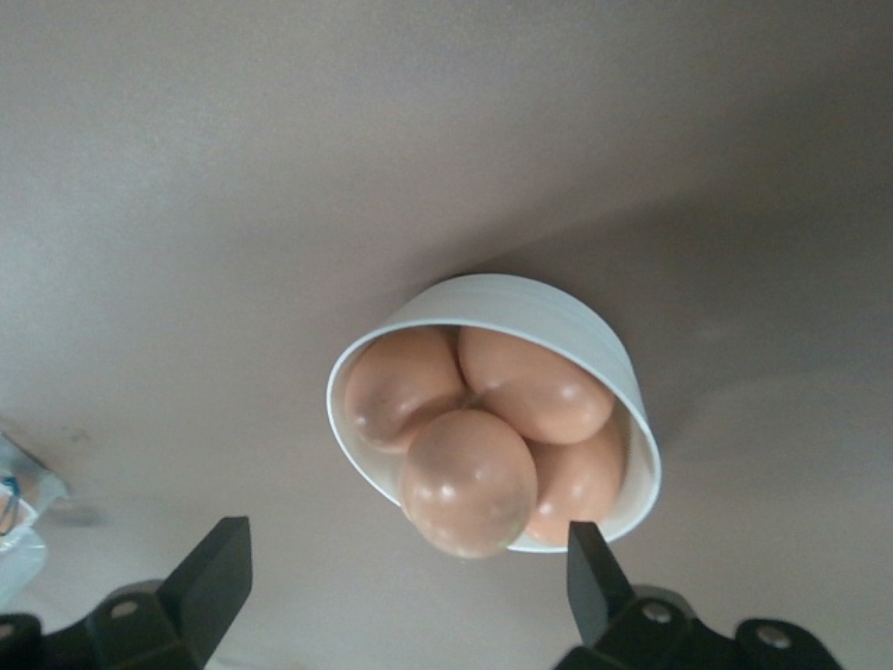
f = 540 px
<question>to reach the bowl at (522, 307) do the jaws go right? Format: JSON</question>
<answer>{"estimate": true}</answer>
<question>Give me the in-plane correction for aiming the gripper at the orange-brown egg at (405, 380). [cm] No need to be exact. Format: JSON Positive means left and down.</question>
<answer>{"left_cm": 0, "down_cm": -4}</answer>
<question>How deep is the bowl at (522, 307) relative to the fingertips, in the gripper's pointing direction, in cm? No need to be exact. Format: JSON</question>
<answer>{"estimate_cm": 1}</answer>
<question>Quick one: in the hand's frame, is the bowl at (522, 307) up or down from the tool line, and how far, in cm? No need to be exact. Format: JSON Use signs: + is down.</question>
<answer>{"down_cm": -7}</answer>
